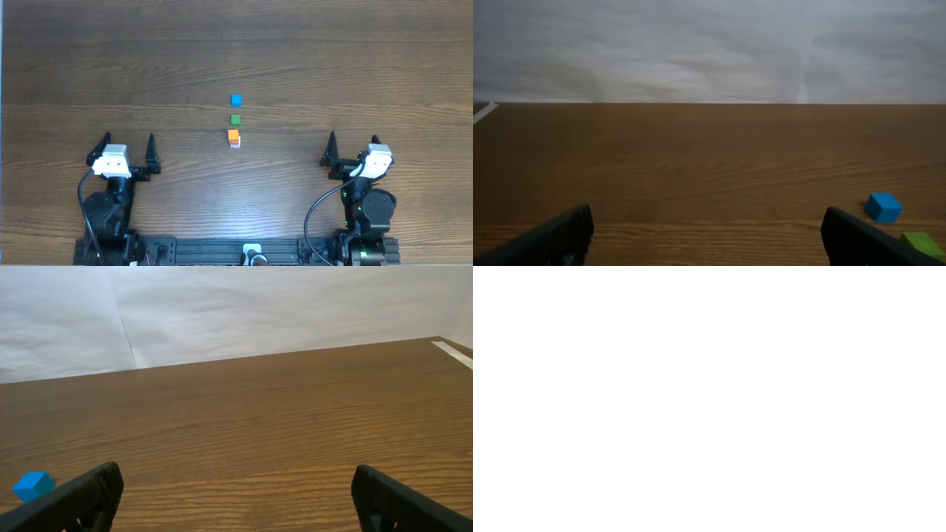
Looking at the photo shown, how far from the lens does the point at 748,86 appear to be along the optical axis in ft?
2.040

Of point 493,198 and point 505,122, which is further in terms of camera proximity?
point 505,122

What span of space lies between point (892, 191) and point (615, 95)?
2.005ft

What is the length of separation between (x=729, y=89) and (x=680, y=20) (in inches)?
8.08

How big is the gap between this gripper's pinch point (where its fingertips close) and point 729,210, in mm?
242

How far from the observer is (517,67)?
0.581 meters

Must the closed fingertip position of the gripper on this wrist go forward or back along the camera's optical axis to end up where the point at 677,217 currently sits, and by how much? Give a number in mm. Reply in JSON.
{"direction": "forward", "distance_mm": 219}

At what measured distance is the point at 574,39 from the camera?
0.553m

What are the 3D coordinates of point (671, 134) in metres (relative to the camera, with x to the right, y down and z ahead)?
(-0.068, 0.003, 0.498)

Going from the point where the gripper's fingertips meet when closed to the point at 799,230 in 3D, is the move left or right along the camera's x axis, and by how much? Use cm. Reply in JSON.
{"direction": "right", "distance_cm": 11.9}

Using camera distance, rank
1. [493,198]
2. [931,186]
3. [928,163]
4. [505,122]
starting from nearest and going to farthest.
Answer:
[493,198], [931,186], [928,163], [505,122]

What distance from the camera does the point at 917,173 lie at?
0.398 metres

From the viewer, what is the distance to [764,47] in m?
0.573

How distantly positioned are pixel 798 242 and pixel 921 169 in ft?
0.978

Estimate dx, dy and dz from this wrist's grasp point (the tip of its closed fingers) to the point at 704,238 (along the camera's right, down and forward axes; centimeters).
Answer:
(0.0, 9.1, 19.3)

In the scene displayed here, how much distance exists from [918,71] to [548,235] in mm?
824

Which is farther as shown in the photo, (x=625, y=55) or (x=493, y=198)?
(x=625, y=55)

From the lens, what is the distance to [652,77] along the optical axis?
606 millimetres

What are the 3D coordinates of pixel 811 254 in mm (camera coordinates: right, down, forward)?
(122, 138, 271)

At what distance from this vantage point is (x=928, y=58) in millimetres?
592

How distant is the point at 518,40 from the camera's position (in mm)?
551

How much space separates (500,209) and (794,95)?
2.096 feet

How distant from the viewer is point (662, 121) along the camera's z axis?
1.796 ft

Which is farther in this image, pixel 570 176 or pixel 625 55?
pixel 625 55

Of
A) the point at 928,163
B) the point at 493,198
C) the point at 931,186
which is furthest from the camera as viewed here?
the point at 928,163

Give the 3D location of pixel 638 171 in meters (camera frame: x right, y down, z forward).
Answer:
(-0.107, 0.063, 0.394)

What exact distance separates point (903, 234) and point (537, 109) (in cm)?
73.9
